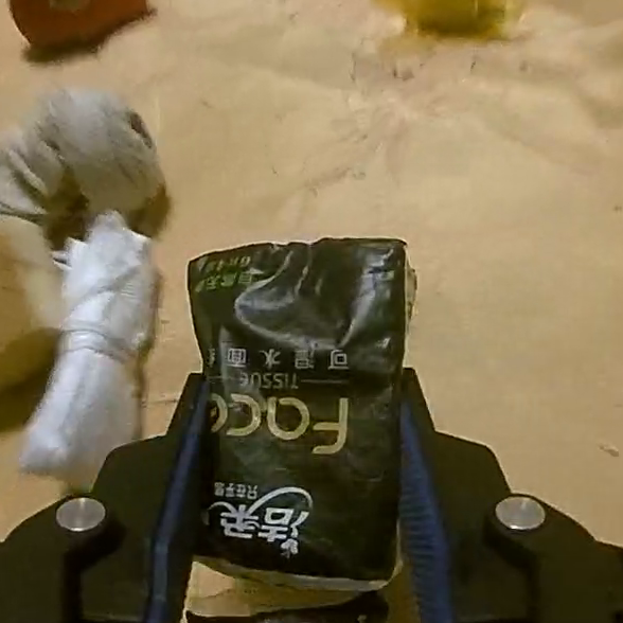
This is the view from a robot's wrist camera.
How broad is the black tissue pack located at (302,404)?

It measures about 33 mm.

